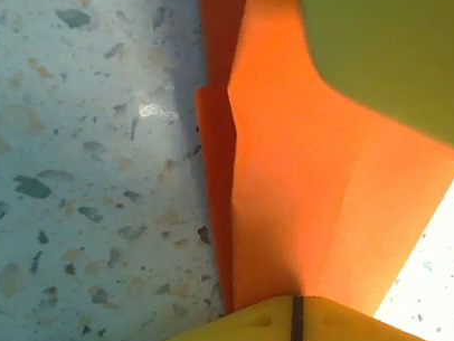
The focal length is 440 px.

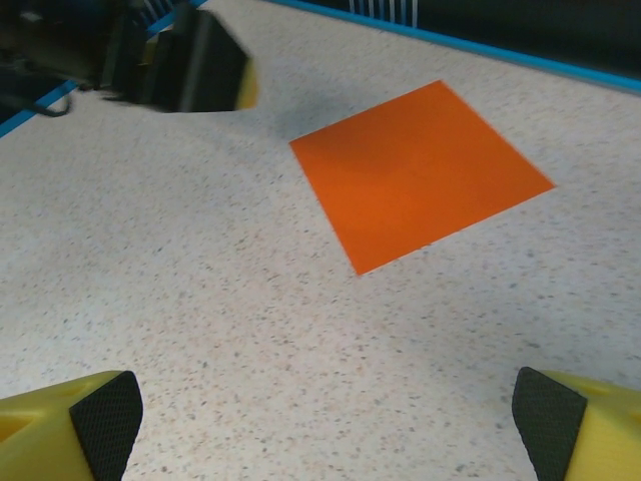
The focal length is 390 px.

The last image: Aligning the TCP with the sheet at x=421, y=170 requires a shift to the right.
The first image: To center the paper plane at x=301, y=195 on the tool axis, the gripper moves zero inches to the right and one inch up.
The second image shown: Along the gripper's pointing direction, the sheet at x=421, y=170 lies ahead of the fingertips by twelve inches.
